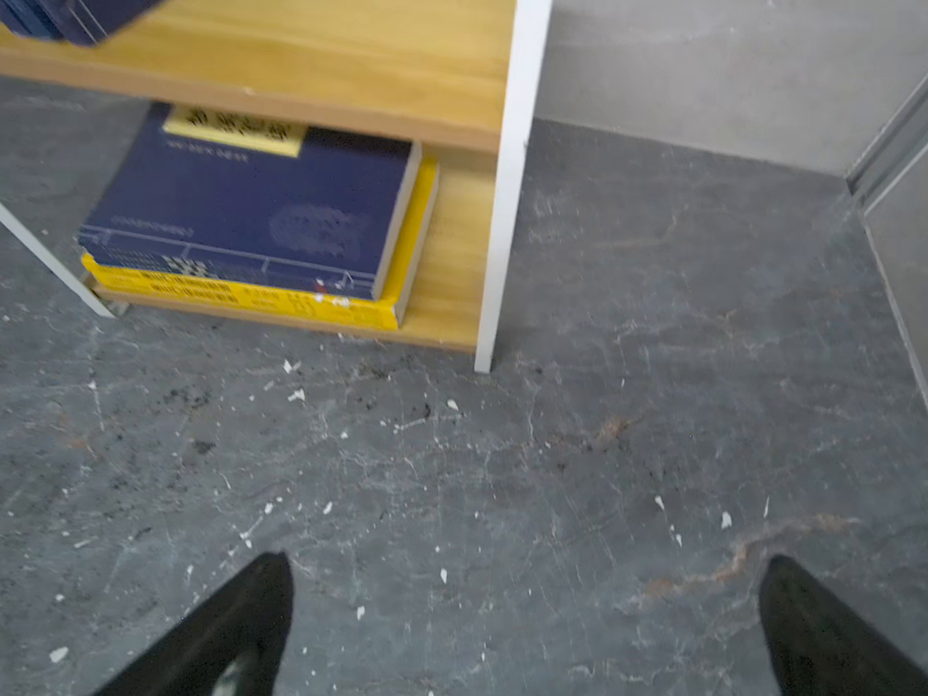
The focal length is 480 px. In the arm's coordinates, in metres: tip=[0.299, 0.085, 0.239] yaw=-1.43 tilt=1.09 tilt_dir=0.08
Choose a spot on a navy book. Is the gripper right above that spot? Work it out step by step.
Navy book: at (243, 207)
Where the gripper would land: (474, 638)
Gap right in the image ≈ -0.165 m
Gap up in the image ≈ 0.216 m
Image right, in the arm's axes = (cos(yaw), sin(yaw)) = (cos(-1.43), sin(-1.43)) = (0.140, -0.990)
Image up, in the arm's axes = (-sin(yaw), cos(yaw)) = (0.990, 0.140)
Move = gap right × image right + gap up × image up = -0.165 × (0.140, -0.990) + 0.216 × (0.990, 0.140) = (0.191, 0.194) m
Goal = tip + move = (0.299, 0.085) + (0.191, 0.194) = (0.490, 0.279) m
Distance to move = √(0.191² + 0.194²) = 0.272 m
Lined up (within 0.02 m)? 0.272 ≥ 0.02, so no
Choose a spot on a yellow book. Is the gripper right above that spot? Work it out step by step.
Yellow book: at (243, 302)
Where the gripper would land: (474, 638)
Gap right in the image ≈ -0.169 m
Gap up in the image ≈ 0.177 m
Image right, in the arm's axes = (cos(yaw), sin(yaw)) = (cos(-1.43), sin(-1.43)) = (0.140, -0.990)
Image up, in the arm's axes = (-sin(yaw), cos(yaw)) = (0.990, 0.140)
Move = gap right × image right + gap up × image up = -0.169 × (0.140, -0.990) + 0.177 × (0.990, 0.140) = (0.152, 0.192) m
Goal = tip + move = (0.299, 0.085) + (0.152, 0.192) = (0.451, 0.277) m
Distance to move = √(0.152² + 0.192²) = 0.245 m
Lined up (within 0.02 m)? 0.245 ≥ 0.02, so no
